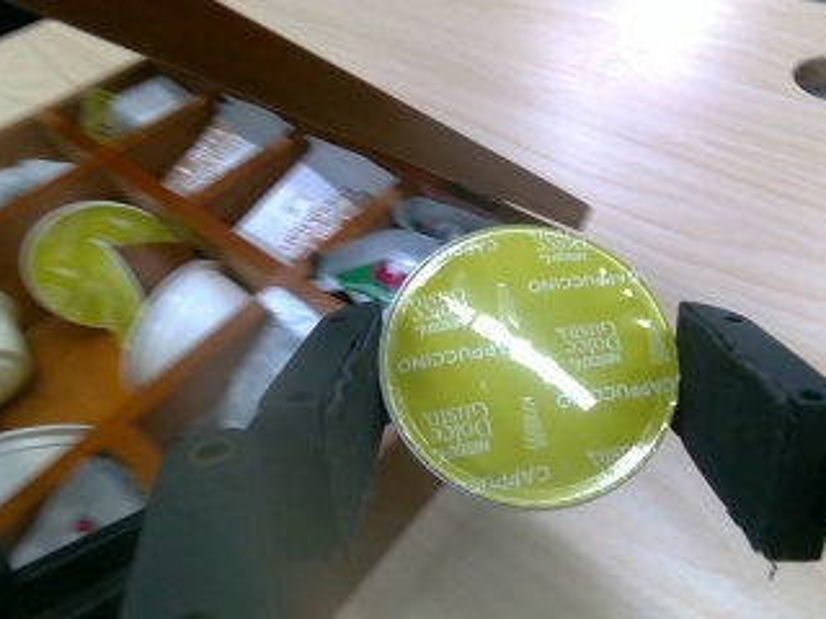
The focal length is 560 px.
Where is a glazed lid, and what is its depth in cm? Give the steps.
Pixel: (530, 370)
Edge pixels: (383, 367), (677, 367)
Apparent size = 677 − 383 = 294 px
Actual size ≈ 4.4 cm
Distance from the camera = focal length × actual size / apparent size = 560 × 4.4 / 294 = 8.4 cm
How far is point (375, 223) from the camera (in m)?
0.196
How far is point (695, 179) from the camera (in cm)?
26.6
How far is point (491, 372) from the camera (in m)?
0.084
